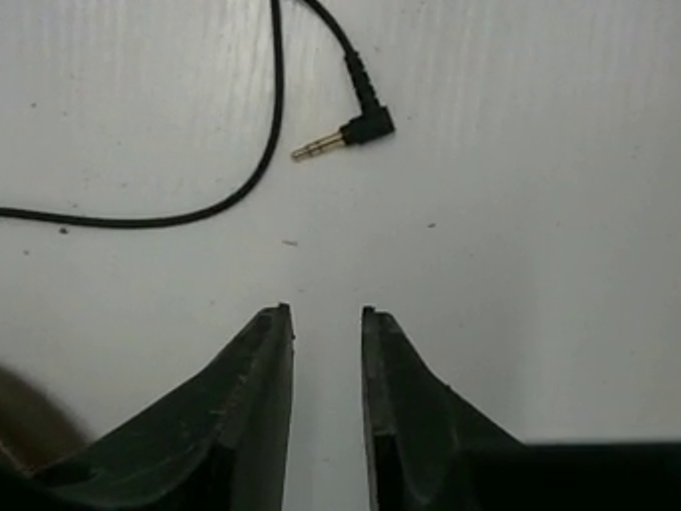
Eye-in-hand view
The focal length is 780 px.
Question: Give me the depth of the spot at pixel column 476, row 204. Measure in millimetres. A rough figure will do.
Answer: 213 mm

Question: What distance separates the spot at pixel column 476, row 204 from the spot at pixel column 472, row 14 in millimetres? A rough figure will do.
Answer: 51 mm

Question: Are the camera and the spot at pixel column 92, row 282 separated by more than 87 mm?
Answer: Yes

